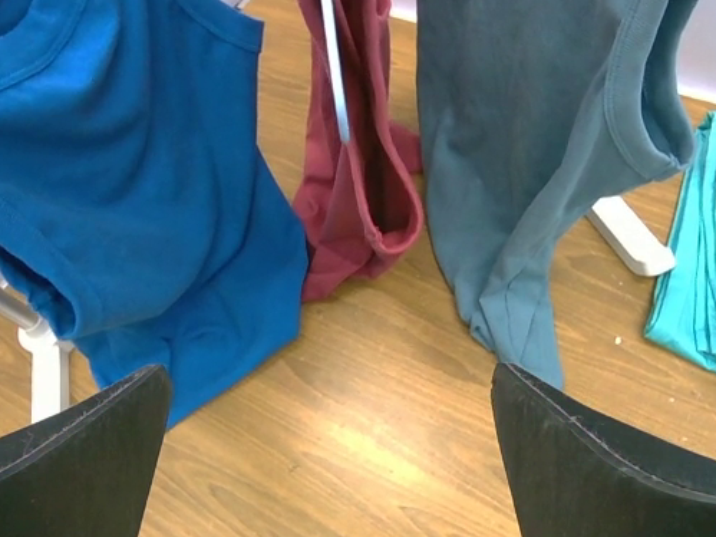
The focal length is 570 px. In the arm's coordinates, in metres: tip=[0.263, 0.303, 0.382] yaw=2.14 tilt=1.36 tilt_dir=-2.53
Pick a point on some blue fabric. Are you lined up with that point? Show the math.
Blue fabric: at (81, 132)
Spot straight below the gripper: (428, 528)
Offset right in the image: about -0.175 m
Offset up in the image: about 0.198 m
Image right, in the arm's axes = (cos(yaw), sin(yaw)) = (cos(2.14), sin(2.14)) = (-0.539, 0.842)
Image up, in the arm's axes = (-sin(yaw), cos(yaw)) = (-0.842, -0.539)
Move = offset right * image right + offset up * image up = -0.175 * (-0.539, 0.842) + 0.198 * (-0.842, -0.539) = (-0.072, -0.254) m
Goal = tip + move = (0.263, 0.303) + (-0.072, -0.254) = (0.191, 0.049) m
Length of the move = sqrt((-0.072)^2 + (-0.254)^2) = 0.264 m
Lined up (within 0.02 m)? 0.264 >= 0.02, so no
